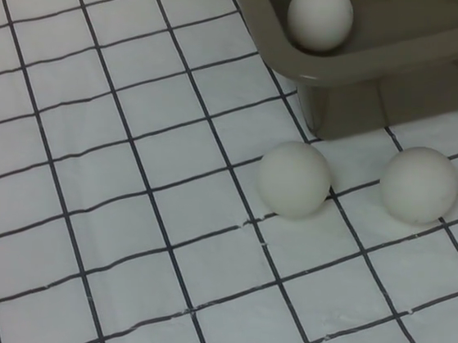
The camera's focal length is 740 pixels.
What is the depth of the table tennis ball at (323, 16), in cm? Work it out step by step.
True size ≈ 4.0 cm
Edge pixels: (287, 16), (352, 16)
Size in the image = 352 - 287 = 65 px
Distance from the camera = focal length × true size / size in the image = 740 × 4.0 / 65 = 45.5 cm
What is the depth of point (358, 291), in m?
0.384
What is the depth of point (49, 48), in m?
0.478
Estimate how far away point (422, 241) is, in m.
0.400
